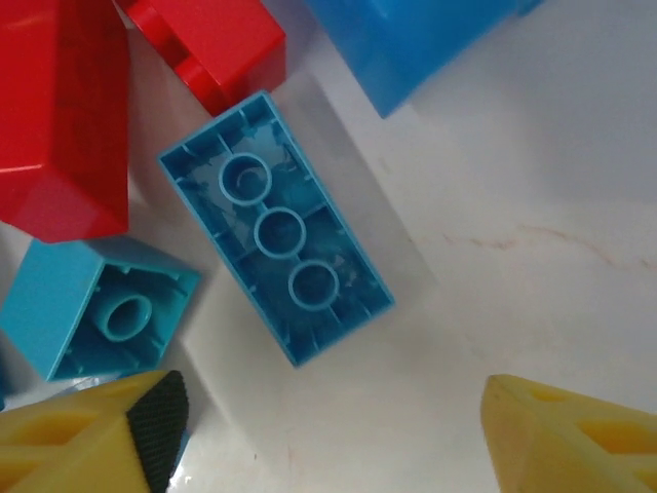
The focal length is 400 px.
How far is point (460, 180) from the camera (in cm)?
12.8
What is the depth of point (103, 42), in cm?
9.8
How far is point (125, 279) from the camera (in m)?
0.102
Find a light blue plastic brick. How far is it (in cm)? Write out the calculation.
Pixel: (242, 175)
Edge pixels: (210, 123), (343, 336)
Apparent size = sqrt((343 - 210)**2 + (336 - 123)**2) = 251 px
Real size ~ 6.3 cm
Distance = focal length * real size / apparent size = 400 * 6.3 / 251 = 10.0 cm
